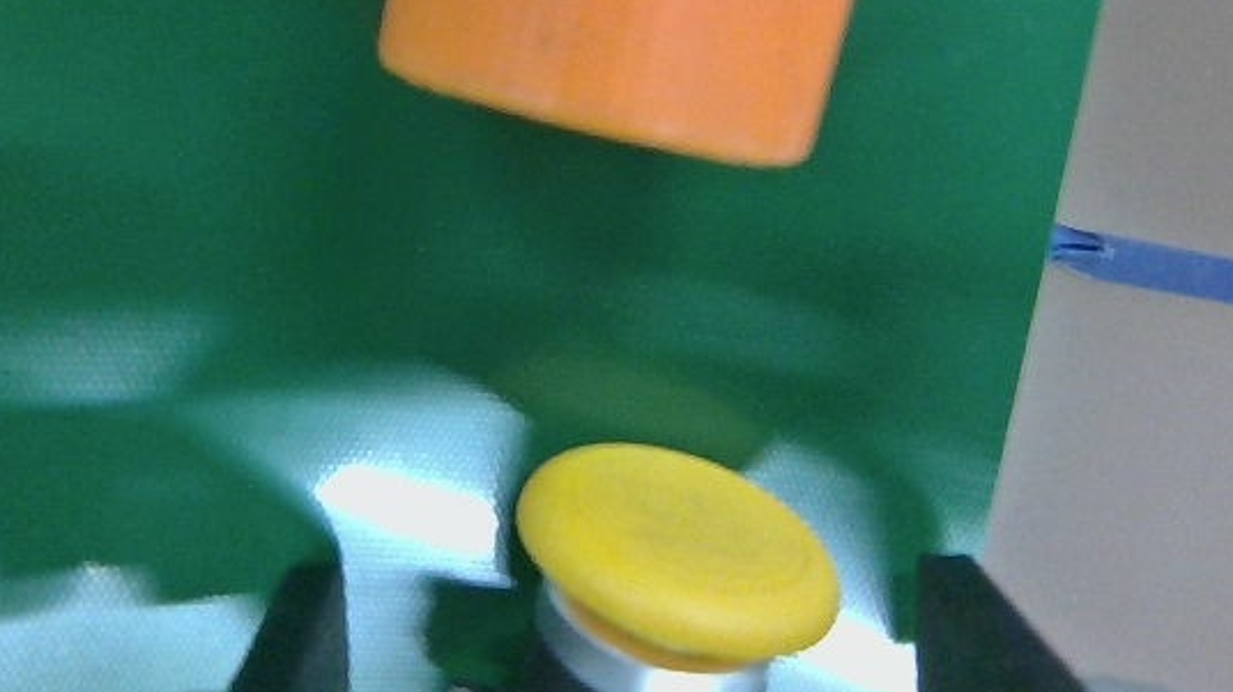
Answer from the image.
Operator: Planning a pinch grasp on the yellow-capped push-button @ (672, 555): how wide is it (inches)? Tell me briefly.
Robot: That'd be about 1.0 inches.
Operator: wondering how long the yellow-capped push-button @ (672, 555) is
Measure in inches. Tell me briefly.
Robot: 1.6 inches.
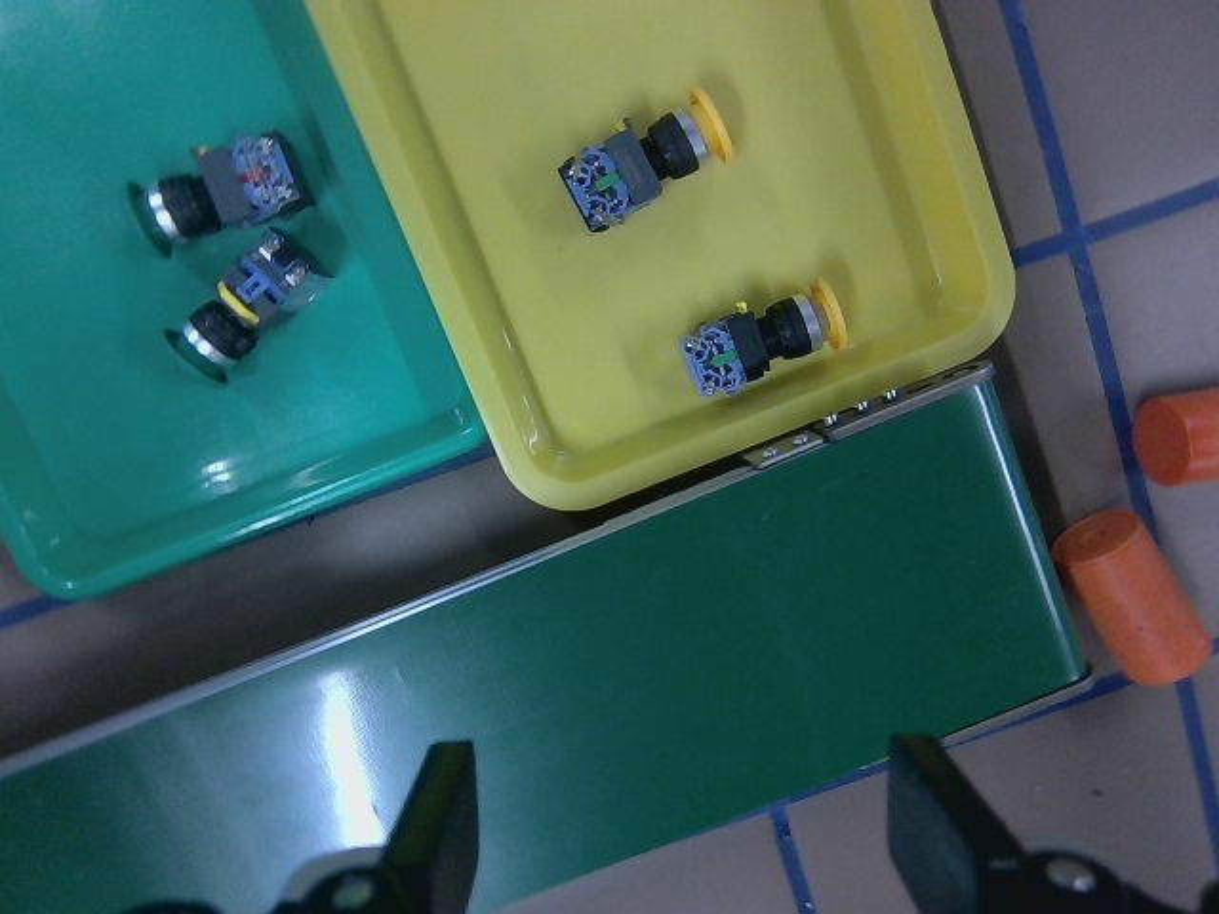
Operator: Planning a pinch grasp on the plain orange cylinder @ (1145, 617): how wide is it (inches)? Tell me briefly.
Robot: That'd be about 1.8 inches.
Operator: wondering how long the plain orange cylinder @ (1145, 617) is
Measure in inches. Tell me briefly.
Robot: 3.6 inches.
